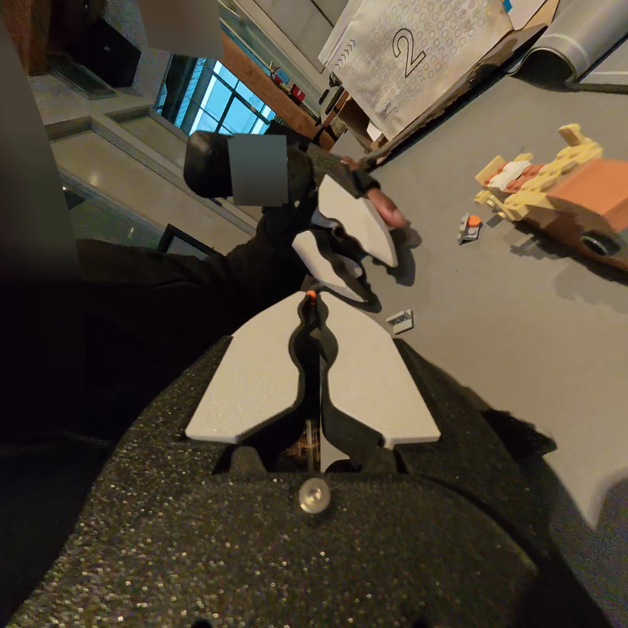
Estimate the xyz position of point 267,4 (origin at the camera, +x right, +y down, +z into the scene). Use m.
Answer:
(-0.889, -5.862, 4.989)

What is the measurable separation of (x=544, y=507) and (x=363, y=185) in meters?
0.215

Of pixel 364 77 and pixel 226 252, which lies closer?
pixel 364 77

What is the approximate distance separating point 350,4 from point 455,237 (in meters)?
0.311

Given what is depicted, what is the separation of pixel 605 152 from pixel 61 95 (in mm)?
3916

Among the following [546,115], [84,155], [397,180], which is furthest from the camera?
[84,155]

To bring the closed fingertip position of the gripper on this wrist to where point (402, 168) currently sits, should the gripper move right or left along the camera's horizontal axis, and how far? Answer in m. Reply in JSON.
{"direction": "right", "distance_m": 0.109}

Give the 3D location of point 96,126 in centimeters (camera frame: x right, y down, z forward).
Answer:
(-210.2, -181.7, 255.2)

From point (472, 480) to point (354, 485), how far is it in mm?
27

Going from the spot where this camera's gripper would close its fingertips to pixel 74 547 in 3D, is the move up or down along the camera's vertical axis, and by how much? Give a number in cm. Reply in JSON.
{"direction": "down", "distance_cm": 5.0}

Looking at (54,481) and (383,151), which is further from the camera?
(383,151)

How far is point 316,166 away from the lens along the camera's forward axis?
0.715ft

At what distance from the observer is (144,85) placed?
343.2 centimetres

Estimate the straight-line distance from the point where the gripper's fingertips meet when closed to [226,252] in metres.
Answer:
2.916

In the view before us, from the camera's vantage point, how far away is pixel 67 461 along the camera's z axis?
0.570ft

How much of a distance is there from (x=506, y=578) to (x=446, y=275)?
0.174m

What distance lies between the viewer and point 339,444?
0.074m

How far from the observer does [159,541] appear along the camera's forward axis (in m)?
0.044

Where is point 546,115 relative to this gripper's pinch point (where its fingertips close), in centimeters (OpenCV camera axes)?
(16.1, -12.7, 3.8)

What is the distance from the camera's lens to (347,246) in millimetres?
301

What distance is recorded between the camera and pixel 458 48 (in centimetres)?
27.7

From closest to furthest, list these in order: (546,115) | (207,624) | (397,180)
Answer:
(207,624) → (546,115) → (397,180)

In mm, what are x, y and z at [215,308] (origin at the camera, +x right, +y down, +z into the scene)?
(-130, -7, 346)

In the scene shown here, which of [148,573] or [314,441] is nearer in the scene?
[148,573]

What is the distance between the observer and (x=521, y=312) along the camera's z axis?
13.5 cm

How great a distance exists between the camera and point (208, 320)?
32.7 cm

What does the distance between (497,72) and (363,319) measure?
321mm
